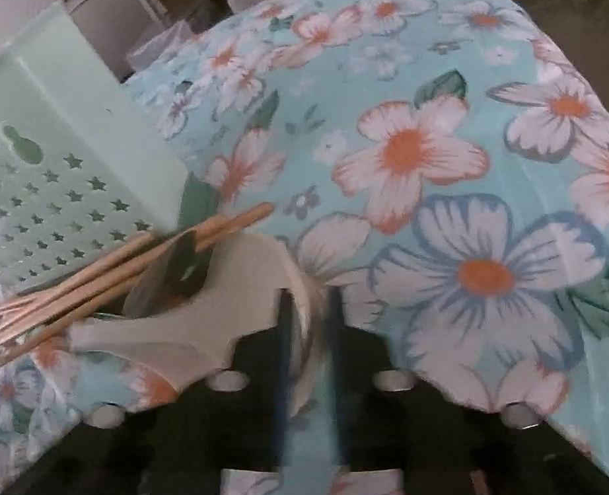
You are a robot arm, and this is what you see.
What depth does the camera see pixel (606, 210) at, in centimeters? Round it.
11 centimeters.
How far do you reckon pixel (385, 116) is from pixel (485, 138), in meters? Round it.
0.05 meters
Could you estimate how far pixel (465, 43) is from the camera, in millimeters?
Looks like 187 millimeters.
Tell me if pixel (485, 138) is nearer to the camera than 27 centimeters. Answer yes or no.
Yes.
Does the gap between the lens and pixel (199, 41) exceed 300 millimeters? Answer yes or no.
Yes.
